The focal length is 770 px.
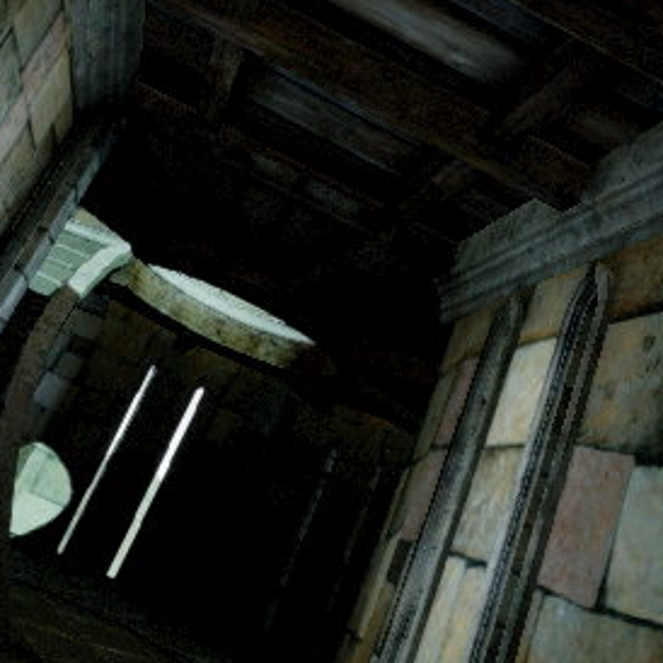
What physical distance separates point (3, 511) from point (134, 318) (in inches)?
254

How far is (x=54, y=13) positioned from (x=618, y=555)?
11.9ft

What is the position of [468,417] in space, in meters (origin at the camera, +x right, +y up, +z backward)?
(0.85, -0.49, -5.07)

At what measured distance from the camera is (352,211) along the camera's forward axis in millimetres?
5944

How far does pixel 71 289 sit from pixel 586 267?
23.3ft

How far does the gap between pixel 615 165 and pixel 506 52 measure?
2.98ft

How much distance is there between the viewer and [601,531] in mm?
3387

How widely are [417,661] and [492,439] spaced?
1.22 metres

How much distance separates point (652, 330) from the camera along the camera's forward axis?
11.8 feet

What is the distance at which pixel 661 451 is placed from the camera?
10.6 ft

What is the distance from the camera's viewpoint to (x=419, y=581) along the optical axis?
15.8 feet

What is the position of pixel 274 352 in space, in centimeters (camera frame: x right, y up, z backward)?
(-85, -21, -1158)

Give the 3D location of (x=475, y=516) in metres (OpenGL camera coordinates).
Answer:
(0.78, -0.96, -4.48)

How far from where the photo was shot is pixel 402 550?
5222 millimetres

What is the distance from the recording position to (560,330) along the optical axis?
4335 mm

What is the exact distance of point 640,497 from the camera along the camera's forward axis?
3238 millimetres

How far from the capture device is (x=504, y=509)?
4214mm
